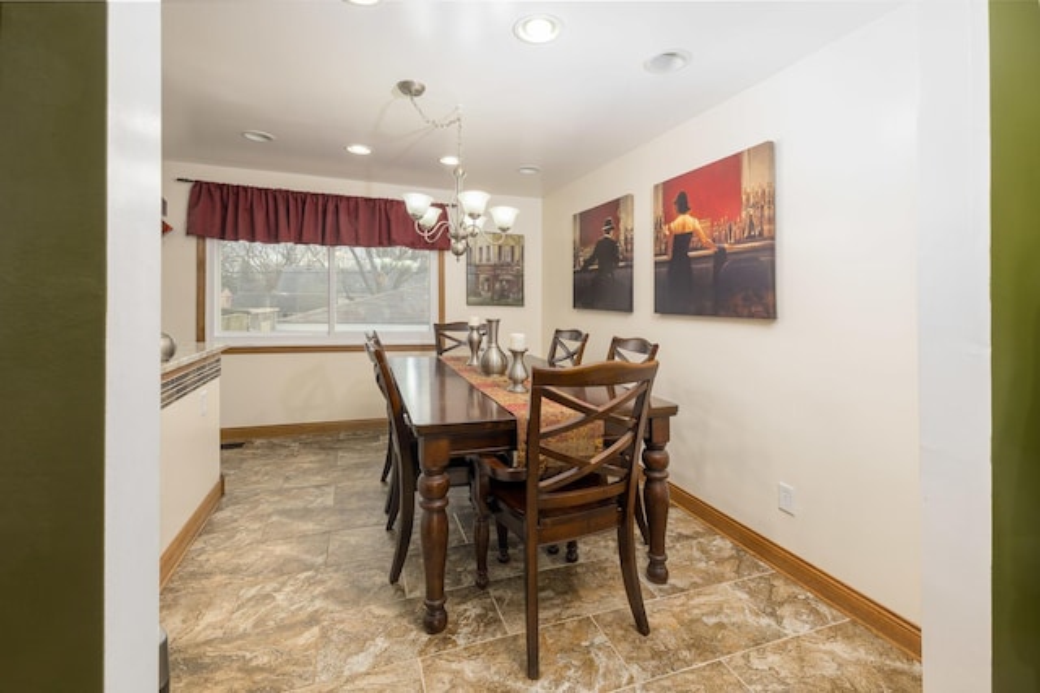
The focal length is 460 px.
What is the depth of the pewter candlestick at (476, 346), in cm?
290.0
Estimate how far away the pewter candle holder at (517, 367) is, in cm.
219.5
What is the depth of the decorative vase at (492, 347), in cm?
252.1
